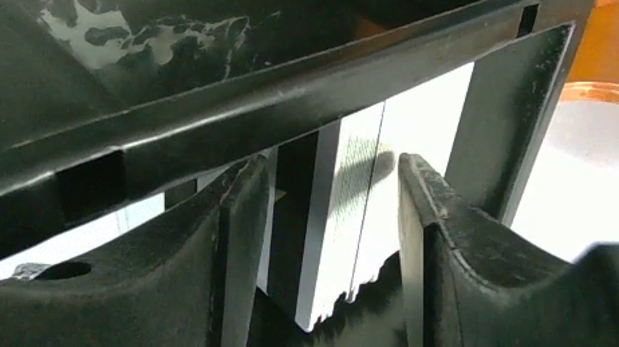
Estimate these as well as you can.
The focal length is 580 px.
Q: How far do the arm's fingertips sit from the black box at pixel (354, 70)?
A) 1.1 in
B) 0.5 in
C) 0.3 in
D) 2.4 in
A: D
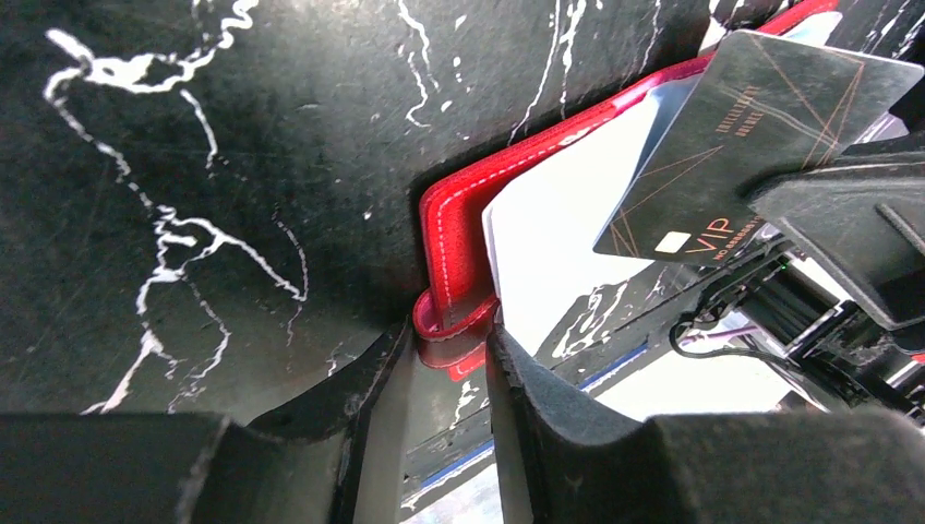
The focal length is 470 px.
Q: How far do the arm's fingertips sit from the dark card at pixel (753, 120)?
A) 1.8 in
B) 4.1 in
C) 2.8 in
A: B
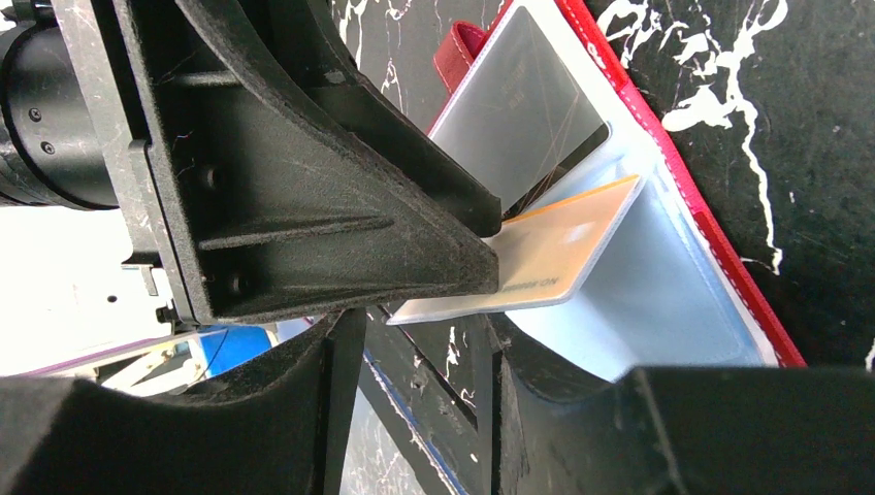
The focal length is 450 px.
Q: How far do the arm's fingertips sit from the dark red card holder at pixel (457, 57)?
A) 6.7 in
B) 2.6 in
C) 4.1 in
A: C
